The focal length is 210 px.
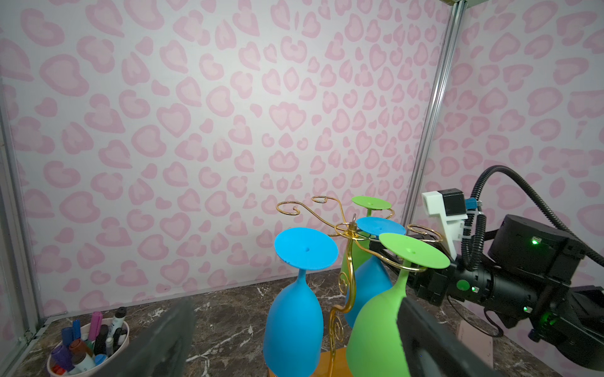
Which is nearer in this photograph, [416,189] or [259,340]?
[259,340]

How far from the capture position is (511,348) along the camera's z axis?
56.1cm

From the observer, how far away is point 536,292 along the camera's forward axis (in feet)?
0.899

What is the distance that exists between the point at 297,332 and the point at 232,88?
0.541m

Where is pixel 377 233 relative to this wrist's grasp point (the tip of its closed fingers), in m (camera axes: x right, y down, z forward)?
(0.128, 0.013, 0.228)

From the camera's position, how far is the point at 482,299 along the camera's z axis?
28.8 cm

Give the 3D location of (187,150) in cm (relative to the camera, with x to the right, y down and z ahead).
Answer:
(-27.7, -9.2, 55.2)

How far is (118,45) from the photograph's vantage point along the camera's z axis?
45.0 cm

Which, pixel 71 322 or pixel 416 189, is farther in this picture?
pixel 416 189

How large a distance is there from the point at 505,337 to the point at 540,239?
0.547 m

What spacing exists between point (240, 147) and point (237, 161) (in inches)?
1.55

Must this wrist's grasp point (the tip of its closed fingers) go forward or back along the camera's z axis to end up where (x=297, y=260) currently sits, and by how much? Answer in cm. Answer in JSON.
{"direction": "forward", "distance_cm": 13.2}

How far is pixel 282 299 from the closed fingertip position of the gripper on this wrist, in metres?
0.194

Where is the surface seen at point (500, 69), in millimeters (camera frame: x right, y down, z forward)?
(663, -355, 674)

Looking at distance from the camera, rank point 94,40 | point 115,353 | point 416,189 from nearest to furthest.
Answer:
point 115,353 < point 94,40 < point 416,189

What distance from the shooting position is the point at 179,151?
544mm

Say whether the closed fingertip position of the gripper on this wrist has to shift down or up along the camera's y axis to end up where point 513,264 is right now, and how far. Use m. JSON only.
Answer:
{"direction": "down", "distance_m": 0.043}

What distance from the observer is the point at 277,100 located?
24.33 inches

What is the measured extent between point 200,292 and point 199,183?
301 millimetres

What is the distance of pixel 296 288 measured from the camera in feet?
0.872

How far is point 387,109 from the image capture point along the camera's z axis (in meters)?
0.781

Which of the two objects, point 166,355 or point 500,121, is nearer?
point 166,355

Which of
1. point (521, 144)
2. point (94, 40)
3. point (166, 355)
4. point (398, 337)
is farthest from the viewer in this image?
point (521, 144)

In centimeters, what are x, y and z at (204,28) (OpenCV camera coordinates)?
(-21.5, -36.1, 50.8)

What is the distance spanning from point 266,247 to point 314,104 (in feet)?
1.524

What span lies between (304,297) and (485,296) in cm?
24.6

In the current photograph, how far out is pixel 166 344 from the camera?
0.075 metres
